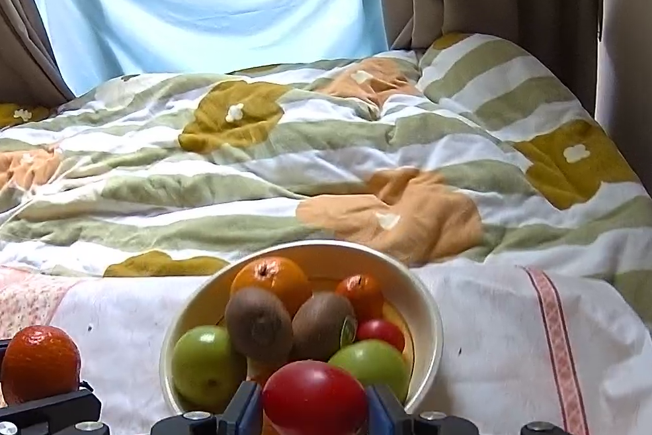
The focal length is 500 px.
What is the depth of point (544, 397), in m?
0.301
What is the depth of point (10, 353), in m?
0.157
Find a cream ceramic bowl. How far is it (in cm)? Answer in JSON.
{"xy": [327, 263], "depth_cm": 40.2}
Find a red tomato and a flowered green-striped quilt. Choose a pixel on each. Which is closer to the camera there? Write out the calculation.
Red tomato: pixel (378, 328), depth ≈ 32.9 cm
Flowered green-striped quilt: pixel (452, 149), depth ≈ 79.2 cm
Comparison: 32.9 < 79.2
Closer to the camera: red tomato
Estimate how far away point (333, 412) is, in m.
0.132
